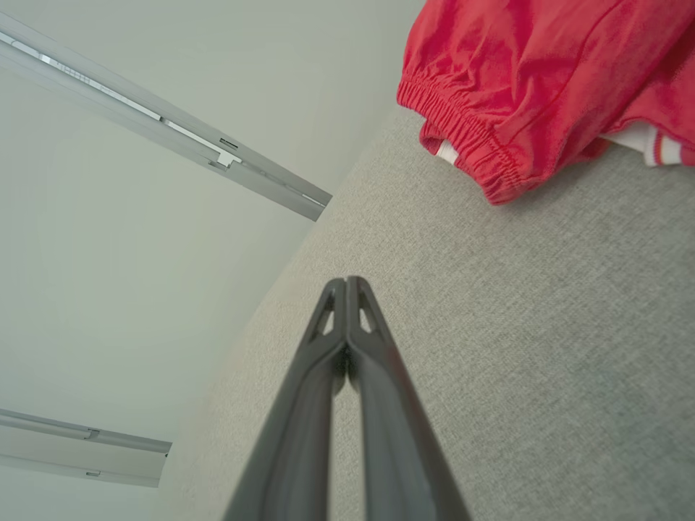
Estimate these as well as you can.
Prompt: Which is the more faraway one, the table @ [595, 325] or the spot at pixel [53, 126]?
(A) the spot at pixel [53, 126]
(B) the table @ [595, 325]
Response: (A)

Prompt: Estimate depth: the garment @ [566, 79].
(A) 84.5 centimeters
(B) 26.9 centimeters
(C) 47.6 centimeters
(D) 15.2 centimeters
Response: (D)

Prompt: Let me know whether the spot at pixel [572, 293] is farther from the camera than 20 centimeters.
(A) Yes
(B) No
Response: (B)

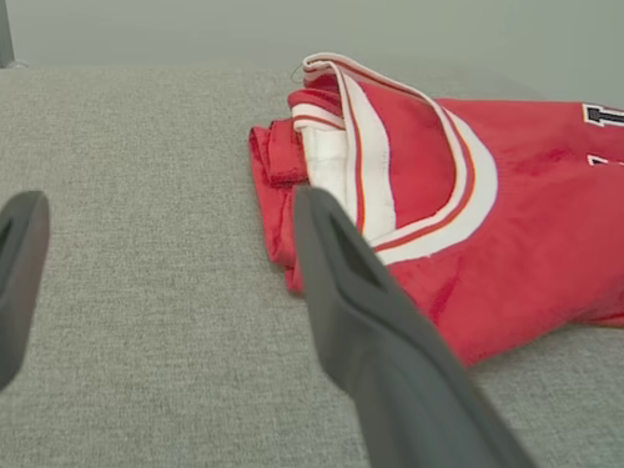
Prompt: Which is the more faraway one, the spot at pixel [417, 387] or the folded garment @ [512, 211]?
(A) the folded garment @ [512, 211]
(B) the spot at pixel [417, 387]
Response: (A)

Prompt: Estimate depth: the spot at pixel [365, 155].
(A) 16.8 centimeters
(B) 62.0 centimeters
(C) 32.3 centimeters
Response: (C)

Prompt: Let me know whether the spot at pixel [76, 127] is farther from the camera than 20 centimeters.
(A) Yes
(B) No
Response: (A)

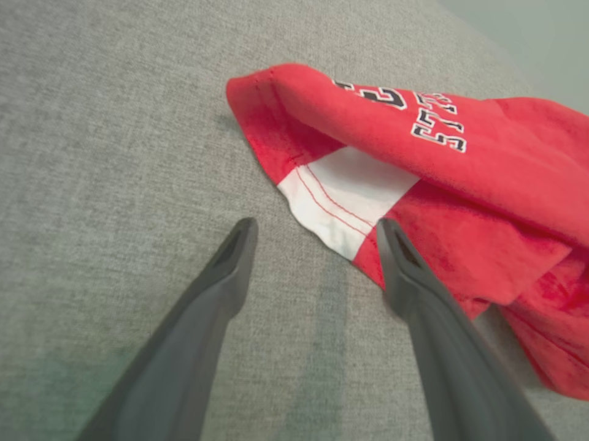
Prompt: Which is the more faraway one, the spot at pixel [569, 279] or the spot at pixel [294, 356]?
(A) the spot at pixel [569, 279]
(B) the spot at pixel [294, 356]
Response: (A)

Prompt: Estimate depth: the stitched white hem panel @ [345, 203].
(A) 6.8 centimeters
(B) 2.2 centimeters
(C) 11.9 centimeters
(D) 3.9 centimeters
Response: (C)

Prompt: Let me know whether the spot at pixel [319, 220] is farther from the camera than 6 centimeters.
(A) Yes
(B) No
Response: (A)

